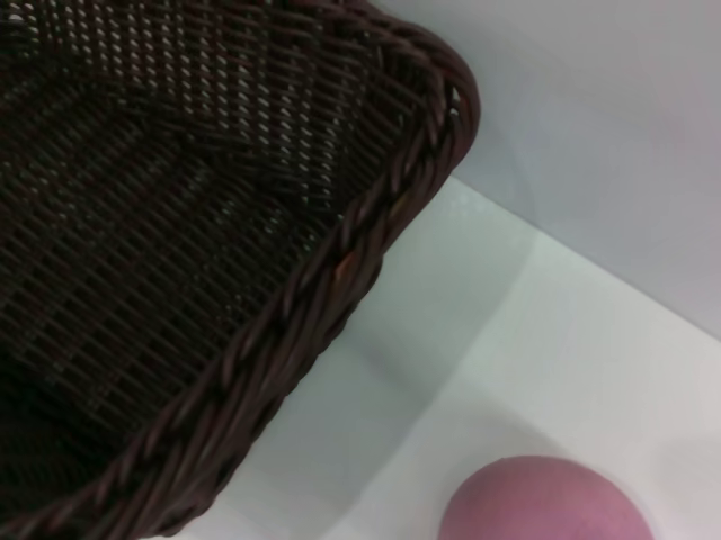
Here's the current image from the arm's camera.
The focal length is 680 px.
The real-world distance between point (207, 71) and point (579, 276) is approximately 7 inches.
Ranking point (347, 431) and point (207, 71) by depth, the farther comes out as point (207, 71).
Measured from the camera, the farther of point (610, 241) and point (60, 83) is point (60, 83).
